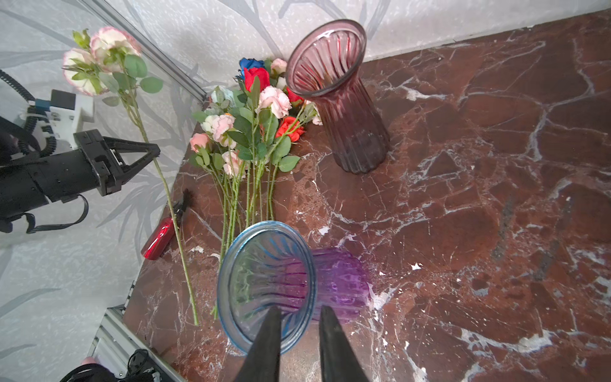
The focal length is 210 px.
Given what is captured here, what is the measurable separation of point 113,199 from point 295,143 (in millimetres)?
581

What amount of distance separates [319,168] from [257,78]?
21.4cm

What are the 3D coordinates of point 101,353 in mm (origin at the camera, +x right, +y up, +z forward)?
(-545, -419, 598)

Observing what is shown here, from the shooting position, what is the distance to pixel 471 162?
33.1cm

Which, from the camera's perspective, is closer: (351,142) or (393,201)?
(351,142)

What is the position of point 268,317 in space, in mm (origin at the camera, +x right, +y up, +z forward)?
(-11, -45, 83)

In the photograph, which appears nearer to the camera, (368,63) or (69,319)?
(368,63)

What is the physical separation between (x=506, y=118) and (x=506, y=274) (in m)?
0.216

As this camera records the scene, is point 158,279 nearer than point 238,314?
No

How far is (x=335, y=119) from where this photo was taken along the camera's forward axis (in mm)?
289

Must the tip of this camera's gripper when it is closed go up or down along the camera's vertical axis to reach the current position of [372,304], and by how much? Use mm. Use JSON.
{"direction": "down", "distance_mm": 111}

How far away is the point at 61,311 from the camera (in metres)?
0.572

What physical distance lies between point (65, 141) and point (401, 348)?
568mm

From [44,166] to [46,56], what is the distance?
17.40 inches

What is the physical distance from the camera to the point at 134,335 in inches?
22.02

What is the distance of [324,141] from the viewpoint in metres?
0.474

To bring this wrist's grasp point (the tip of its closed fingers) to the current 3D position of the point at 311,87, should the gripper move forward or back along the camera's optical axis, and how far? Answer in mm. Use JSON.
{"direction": "forward", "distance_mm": 193}

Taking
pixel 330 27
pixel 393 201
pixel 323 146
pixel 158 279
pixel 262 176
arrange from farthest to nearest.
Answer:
pixel 158 279 > pixel 262 176 > pixel 323 146 > pixel 393 201 > pixel 330 27

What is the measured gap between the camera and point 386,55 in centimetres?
47.6

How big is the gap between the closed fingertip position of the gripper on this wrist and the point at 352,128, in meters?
0.260

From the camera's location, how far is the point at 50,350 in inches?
22.14

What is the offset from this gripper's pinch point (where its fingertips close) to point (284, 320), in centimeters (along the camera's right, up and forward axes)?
(-1.1, -5.9, 10.2)

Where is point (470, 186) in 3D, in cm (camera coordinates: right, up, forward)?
(26.0, 0.8, 32.2)

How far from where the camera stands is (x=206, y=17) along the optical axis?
0.536 meters

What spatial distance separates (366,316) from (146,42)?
2.913 ft

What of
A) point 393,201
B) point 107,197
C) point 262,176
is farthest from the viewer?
point 107,197

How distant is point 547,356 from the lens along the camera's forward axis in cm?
23.9
